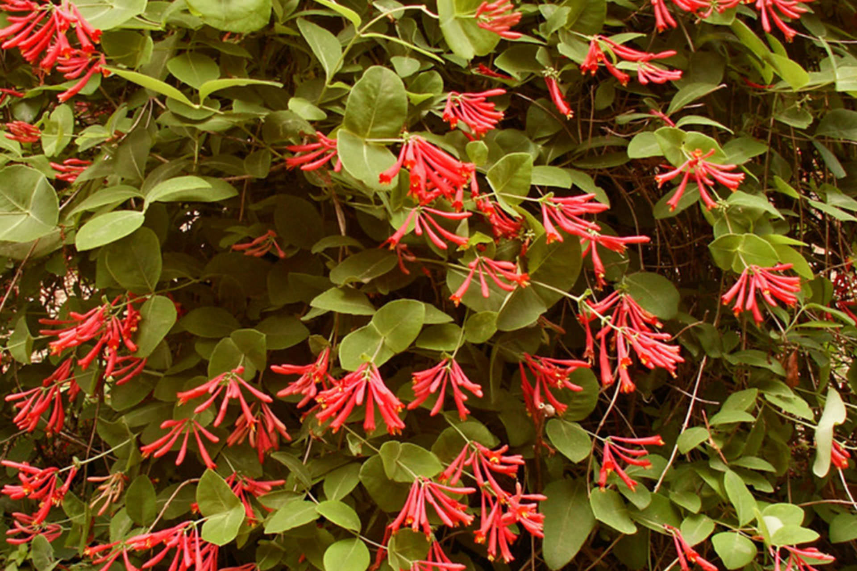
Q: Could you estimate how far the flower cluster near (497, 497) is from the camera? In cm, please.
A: 87 centimetres.
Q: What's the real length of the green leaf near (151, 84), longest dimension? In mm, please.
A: 73 millimetres.
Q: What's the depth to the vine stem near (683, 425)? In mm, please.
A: 1008 millimetres.
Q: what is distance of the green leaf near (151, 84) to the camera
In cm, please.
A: 83 centimetres.
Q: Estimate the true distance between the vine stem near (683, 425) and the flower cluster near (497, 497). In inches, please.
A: 9 inches.
